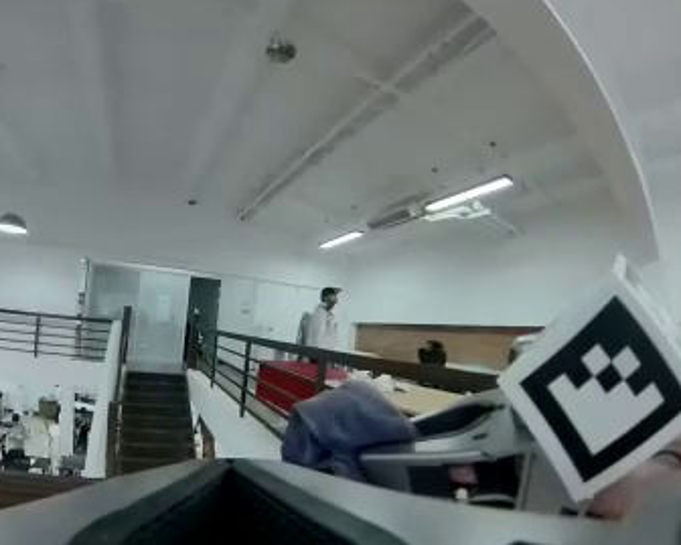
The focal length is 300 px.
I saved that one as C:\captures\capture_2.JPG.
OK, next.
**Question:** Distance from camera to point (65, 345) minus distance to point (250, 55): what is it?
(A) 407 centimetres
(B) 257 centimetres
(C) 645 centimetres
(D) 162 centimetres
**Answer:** D

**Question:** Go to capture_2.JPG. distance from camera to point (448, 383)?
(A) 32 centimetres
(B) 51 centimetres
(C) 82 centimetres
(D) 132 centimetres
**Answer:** D

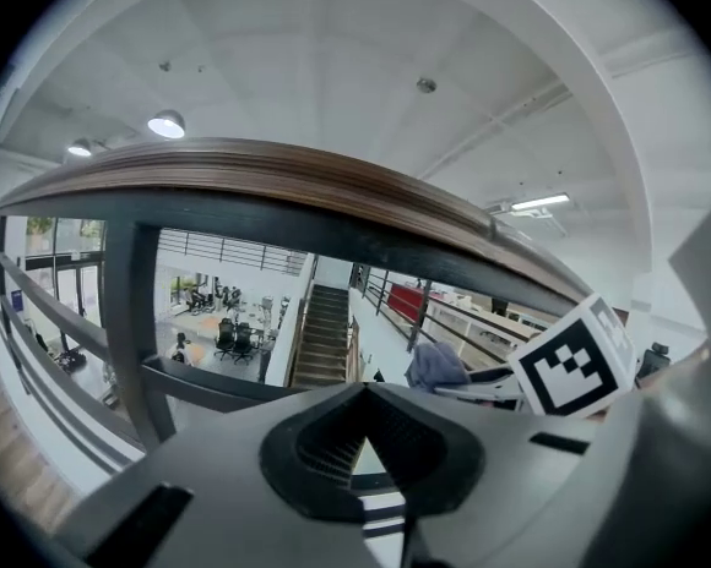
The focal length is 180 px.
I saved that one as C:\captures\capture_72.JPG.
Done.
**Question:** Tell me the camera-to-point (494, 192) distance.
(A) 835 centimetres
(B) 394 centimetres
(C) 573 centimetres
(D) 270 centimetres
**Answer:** B

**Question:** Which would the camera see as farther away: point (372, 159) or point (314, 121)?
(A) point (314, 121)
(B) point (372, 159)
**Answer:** B

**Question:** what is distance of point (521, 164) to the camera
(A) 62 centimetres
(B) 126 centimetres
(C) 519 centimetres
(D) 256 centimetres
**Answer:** D

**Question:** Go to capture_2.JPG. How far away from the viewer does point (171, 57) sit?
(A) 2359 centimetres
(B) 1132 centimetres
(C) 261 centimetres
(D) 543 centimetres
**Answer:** C

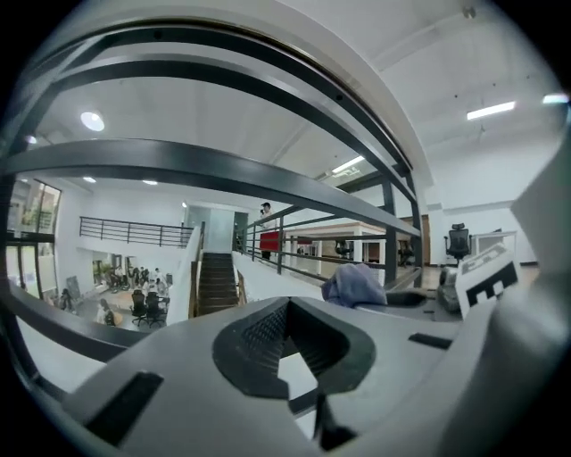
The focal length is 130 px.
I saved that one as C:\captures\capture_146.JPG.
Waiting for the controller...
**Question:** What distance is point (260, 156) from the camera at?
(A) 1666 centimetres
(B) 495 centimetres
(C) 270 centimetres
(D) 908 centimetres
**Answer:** B

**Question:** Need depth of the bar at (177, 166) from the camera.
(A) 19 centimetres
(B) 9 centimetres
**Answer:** A

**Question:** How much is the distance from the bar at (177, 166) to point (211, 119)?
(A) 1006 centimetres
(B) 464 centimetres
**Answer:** B

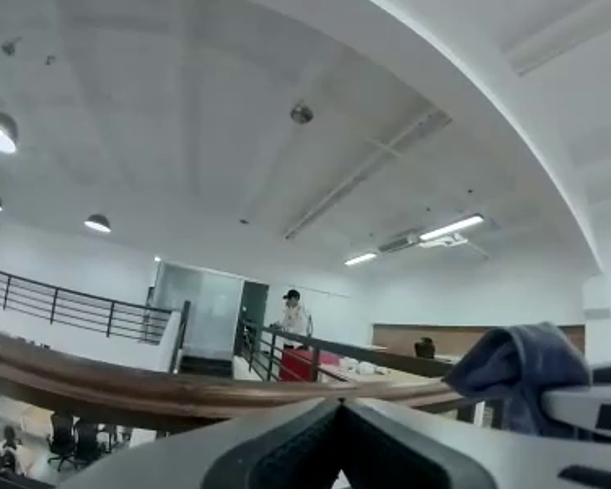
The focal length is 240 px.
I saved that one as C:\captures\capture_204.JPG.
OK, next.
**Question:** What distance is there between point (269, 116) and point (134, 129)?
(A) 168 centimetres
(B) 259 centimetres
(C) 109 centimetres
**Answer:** B

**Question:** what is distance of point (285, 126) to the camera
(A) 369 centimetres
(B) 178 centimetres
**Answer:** A

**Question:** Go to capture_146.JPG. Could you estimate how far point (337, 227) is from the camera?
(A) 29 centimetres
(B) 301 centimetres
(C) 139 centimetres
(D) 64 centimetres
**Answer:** C

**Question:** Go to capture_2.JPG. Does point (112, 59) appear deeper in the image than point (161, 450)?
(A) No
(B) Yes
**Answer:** A

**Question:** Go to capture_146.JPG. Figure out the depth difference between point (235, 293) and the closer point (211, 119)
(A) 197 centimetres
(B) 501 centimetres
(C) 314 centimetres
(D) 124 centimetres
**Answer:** D

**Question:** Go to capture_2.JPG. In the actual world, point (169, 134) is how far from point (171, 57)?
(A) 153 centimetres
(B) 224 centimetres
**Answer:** A

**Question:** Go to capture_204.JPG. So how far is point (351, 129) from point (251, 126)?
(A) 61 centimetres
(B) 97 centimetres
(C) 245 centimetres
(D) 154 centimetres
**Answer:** D

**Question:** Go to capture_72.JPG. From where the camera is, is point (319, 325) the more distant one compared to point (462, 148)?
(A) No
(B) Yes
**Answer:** B

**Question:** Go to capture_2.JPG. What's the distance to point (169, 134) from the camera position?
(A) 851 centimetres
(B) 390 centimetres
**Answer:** B

